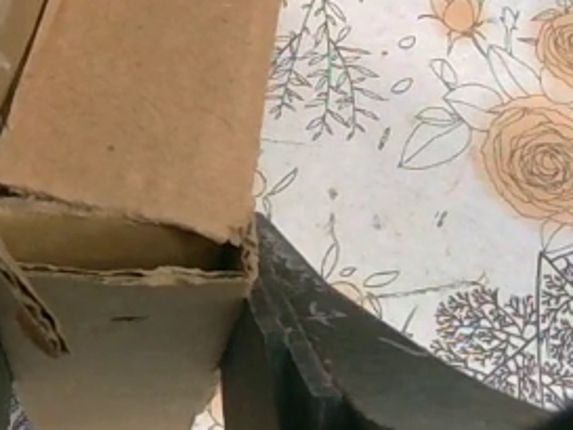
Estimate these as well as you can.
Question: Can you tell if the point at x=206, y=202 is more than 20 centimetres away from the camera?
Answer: Nope

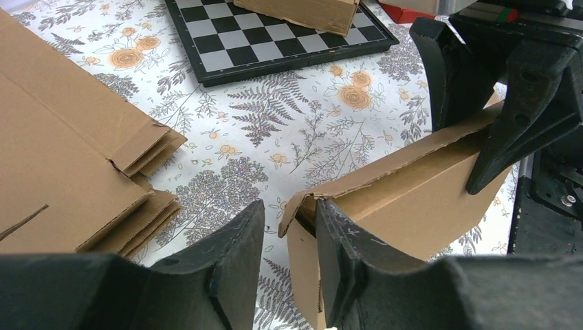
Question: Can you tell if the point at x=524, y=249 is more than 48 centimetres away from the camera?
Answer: Nope

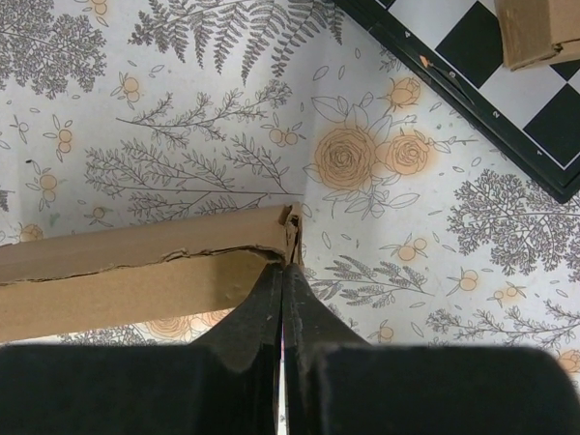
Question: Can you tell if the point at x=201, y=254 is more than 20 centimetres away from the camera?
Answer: Nope

